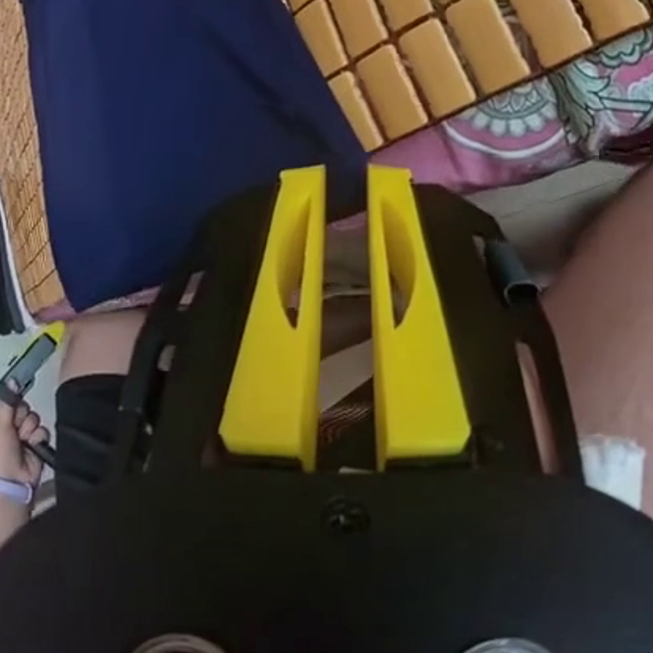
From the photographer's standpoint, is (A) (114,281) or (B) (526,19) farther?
(A) (114,281)

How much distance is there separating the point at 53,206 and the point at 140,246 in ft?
0.731

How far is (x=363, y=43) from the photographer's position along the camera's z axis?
16.1cm

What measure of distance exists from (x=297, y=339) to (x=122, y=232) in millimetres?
338

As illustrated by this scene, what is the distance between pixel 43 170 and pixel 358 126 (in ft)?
1.561

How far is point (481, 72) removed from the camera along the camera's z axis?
0.139 meters

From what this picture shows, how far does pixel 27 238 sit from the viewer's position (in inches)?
25.05

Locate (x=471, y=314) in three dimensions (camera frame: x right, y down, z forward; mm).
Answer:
(26, -1, 79)

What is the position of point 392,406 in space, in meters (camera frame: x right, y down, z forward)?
(0.010, 0.013, 0.070)

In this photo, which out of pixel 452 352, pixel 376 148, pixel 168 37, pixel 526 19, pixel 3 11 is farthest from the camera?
pixel 3 11

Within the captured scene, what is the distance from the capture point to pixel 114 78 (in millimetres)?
304

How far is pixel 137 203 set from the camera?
1.077 ft

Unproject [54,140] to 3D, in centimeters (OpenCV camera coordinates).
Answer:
(-31.7, -18.8, 42.3)

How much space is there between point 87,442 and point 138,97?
334 mm

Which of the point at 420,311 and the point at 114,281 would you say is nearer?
the point at 420,311

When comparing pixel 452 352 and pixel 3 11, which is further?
pixel 3 11

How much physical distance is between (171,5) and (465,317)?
28.9 centimetres

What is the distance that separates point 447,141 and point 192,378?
0.492ft

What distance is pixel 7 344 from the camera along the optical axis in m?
1.186

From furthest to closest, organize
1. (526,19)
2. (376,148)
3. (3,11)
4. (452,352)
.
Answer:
(3,11), (376,148), (526,19), (452,352)

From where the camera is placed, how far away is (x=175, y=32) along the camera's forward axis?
23.7 centimetres

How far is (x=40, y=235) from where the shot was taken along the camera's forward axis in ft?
1.853

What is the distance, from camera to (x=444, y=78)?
0.149 meters
